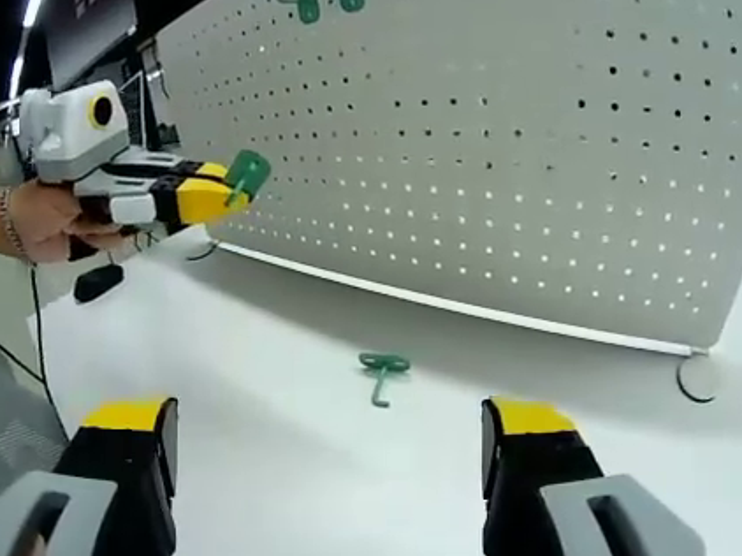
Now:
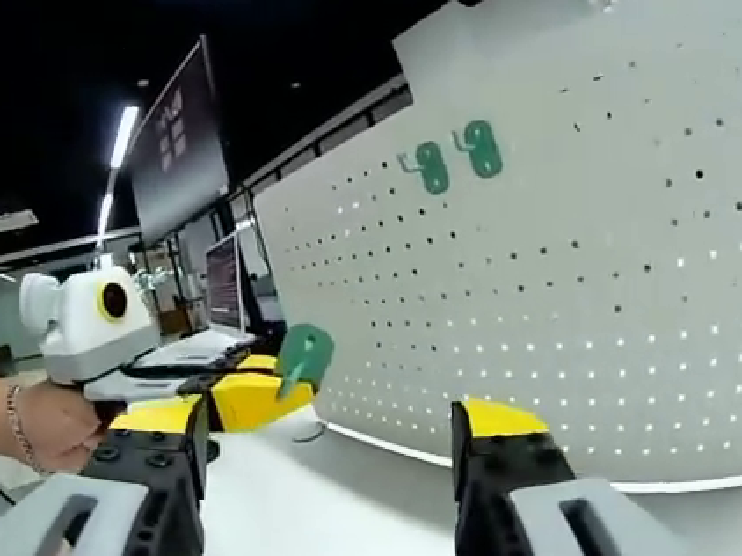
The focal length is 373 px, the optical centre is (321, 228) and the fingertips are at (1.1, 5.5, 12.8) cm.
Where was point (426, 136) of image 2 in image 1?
out of view
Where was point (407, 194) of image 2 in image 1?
[286, 24]
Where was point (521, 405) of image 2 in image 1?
[398, 241]
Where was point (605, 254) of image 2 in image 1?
[479, 113]
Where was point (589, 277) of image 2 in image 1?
[464, 132]
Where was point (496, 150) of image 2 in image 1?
out of view
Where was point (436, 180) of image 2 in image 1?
[310, 13]
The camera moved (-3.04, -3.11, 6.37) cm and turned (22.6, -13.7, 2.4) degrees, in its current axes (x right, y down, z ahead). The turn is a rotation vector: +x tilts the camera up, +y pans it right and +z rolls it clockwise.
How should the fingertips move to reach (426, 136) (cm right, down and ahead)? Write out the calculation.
In image 1: out of view, so can't triangulate
Depth by eye ≈ 30.0 cm
Right of the camera ≈ 8.9 cm
Down from the camera ≈ -7.8 cm
From the fingertips = (right, down, depth) − fingertips = (8.9, -7.8, 30.0) − (1.1, 5.5, 12.8) = (7.8, -13.3, 17.2) cm
Between the fingers? no
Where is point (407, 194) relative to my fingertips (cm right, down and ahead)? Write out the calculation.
In image 1: (286, 24)
Lens distortion: too large to triangulate
Depth by eye ≈ 32.9 cm
Right of the camera ≈ 7.7 cm
Down from the camera ≈ -3.1 cm
From the fingertips = (right, down, depth) − fingertips = (7.7, -3.1, 32.9) − (1.1, 5.5, 12.8) = (6.6, -8.6, 20.1) cm
Between the fingers? no
